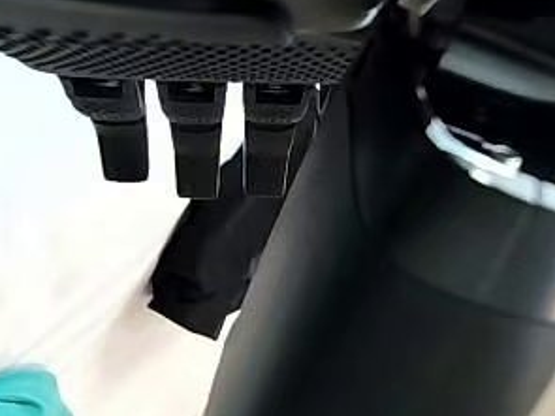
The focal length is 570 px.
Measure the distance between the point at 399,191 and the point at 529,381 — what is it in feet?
0.084

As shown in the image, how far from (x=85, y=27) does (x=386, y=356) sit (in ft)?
0.168

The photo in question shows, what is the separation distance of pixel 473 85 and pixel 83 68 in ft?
0.186

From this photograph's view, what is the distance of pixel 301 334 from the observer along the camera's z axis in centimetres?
6.6

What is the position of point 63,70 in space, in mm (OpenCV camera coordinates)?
(-34, -21, 87)

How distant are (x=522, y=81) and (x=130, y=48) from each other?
48 mm

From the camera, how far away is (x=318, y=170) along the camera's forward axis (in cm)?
6.8

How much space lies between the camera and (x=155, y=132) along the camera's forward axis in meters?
0.421

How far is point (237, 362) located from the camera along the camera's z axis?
78mm

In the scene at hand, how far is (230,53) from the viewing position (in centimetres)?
8.0

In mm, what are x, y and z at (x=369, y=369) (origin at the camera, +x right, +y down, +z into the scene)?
(10, 17, 63)

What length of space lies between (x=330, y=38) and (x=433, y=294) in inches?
1.48

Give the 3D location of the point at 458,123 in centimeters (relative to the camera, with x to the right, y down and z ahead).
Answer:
(1.9, -0.9, 6.2)

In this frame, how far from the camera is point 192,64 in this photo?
0.085 meters

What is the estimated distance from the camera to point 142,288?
61.8 centimetres

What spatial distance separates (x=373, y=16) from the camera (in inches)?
2.51

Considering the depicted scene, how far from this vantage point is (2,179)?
0.318 m
